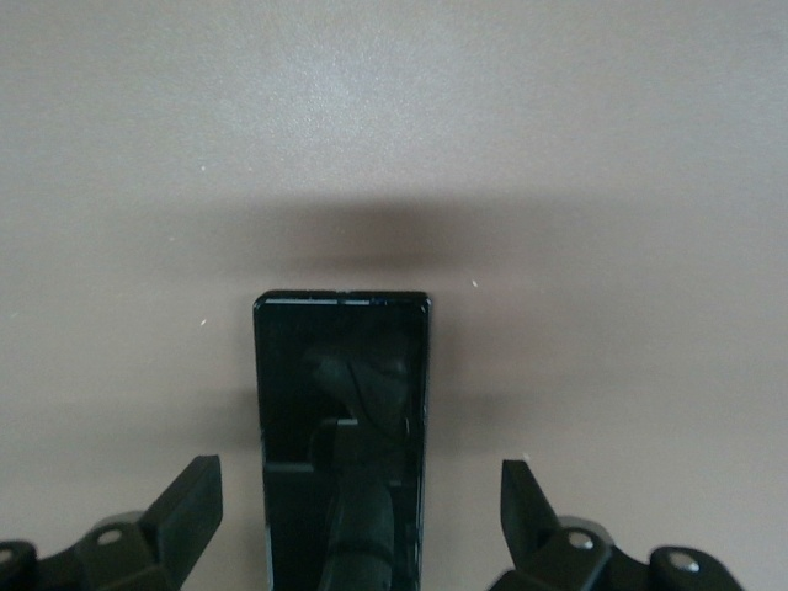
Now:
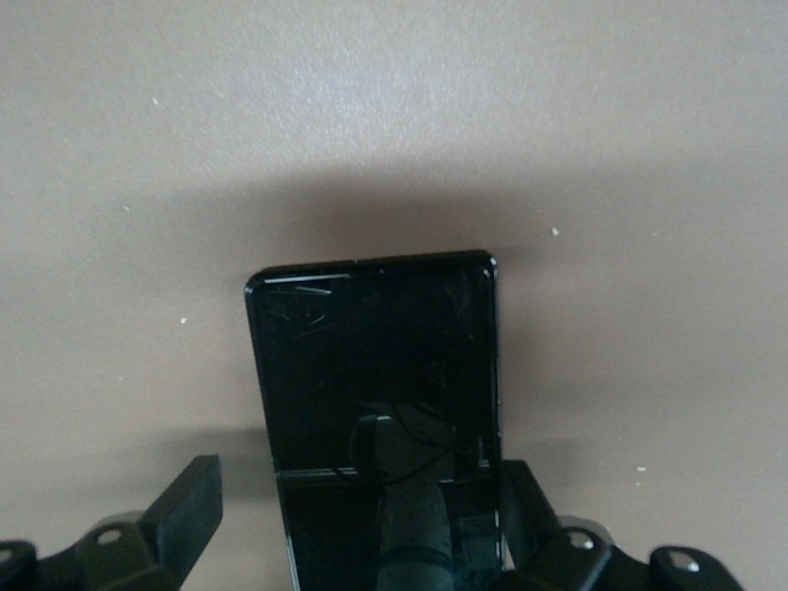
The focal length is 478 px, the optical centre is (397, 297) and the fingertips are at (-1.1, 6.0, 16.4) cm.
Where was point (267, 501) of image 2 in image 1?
[250, 451]
